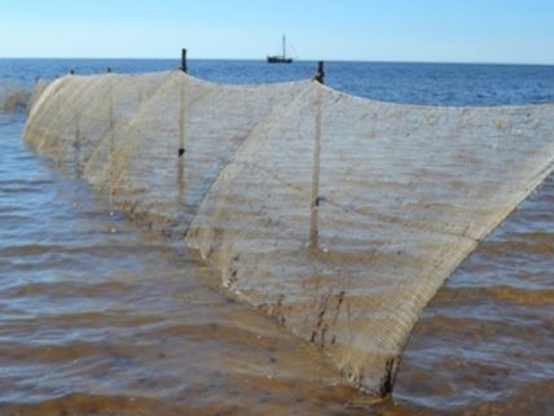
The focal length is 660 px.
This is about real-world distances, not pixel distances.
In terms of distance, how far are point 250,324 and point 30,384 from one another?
171 cm

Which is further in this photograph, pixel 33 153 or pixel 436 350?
pixel 33 153

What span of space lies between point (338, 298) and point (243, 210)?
6.61 feet

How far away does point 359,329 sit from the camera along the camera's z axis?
4.53 m

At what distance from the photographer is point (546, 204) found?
9743 millimetres

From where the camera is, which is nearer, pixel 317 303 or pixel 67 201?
pixel 317 303

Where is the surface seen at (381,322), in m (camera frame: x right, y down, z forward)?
(0.67, 0.74, 4.24)

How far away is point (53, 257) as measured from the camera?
23.8 ft

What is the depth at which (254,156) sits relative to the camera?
23.0ft

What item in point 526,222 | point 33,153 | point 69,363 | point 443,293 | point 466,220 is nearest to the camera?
point 466,220

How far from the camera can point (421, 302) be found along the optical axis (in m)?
3.95

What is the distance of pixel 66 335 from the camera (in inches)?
207

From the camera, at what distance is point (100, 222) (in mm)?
8720

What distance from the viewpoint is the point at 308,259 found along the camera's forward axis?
6.33m

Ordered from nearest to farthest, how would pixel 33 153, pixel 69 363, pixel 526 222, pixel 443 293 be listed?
pixel 69 363 < pixel 443 293 < pixel 526 222 < pixel 33 153

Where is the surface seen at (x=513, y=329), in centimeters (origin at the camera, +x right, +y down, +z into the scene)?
(195, 101, 533)

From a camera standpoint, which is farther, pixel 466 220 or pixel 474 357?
pixel 474 357

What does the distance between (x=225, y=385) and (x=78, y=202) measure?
6069 mm

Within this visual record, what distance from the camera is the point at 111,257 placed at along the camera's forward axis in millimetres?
7267

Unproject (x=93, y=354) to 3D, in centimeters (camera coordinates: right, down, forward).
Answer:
(-131, 106, 493)

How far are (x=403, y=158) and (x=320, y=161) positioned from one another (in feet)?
4.49

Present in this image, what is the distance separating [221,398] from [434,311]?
2.26 meters

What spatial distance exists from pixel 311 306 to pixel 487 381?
5.17 ft
